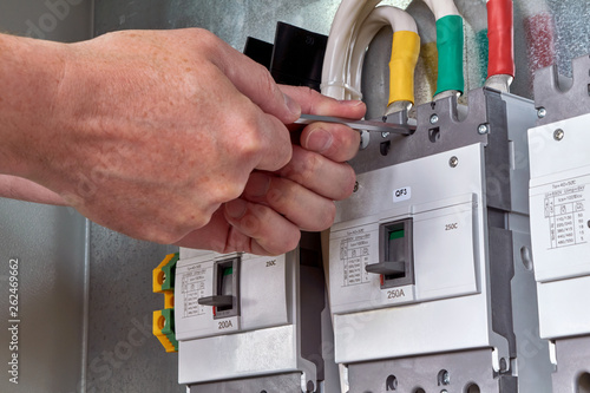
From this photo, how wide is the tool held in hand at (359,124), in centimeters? 0.5 centimeters.
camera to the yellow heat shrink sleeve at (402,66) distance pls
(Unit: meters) 0.744 meters.
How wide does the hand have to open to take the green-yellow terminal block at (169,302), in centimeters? 1.4 centimeters.
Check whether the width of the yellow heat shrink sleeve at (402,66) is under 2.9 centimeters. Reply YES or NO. YES.
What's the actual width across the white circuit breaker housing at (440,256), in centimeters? 10.2 centimeters.
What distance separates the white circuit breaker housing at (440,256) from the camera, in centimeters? 64.7 centimeters.
